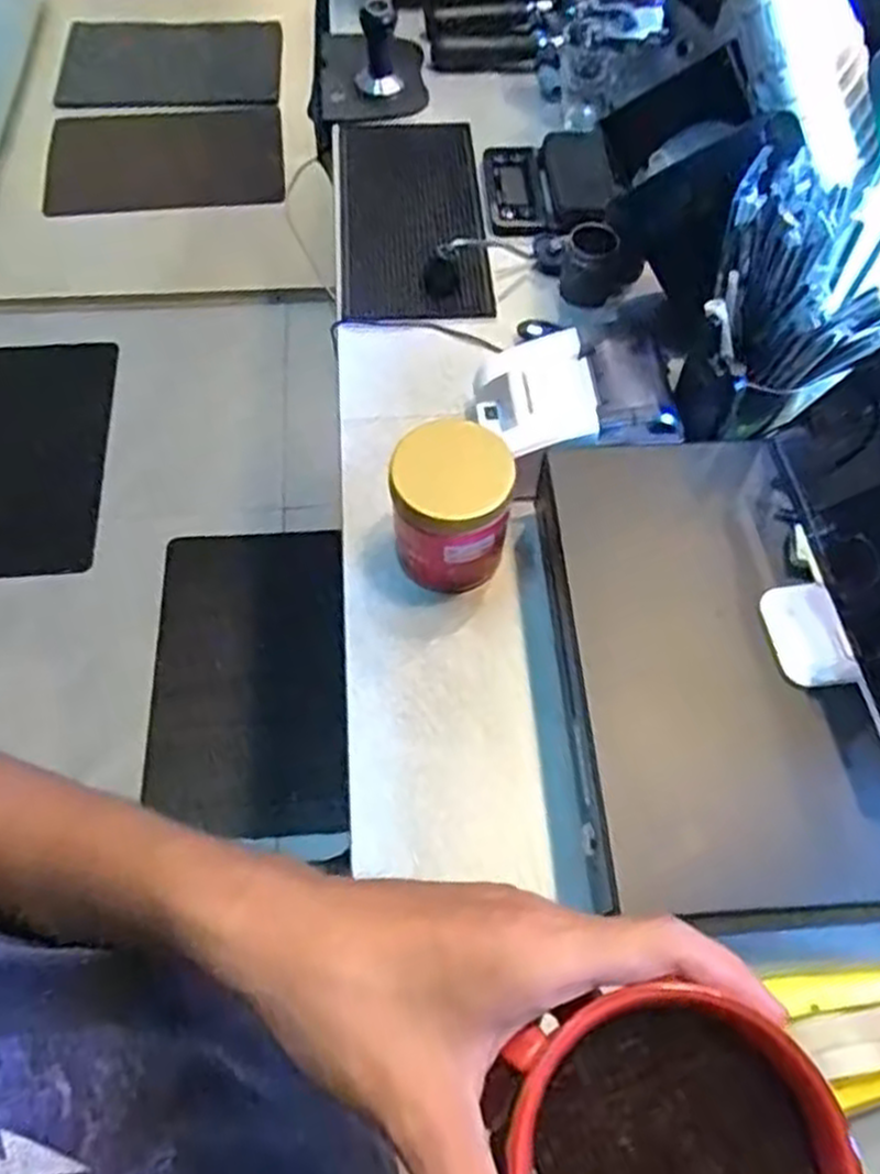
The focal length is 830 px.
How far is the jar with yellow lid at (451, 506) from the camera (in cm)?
62.7
